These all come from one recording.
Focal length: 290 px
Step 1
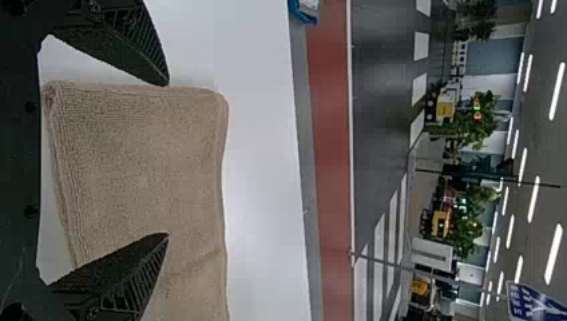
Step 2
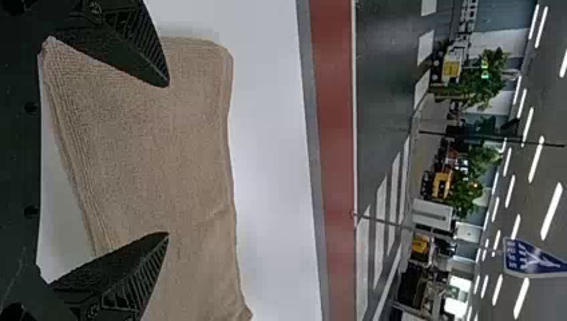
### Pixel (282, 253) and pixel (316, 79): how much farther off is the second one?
177cm

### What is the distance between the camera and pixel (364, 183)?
399cm

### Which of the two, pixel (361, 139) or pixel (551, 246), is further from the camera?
Pixel (551, 246)

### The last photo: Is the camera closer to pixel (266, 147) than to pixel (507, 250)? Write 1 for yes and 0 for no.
1

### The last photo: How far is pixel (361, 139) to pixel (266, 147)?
330cm

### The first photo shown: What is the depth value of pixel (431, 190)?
1072cm

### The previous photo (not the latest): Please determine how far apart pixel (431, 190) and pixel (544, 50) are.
535cm

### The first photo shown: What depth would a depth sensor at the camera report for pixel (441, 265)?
687cm

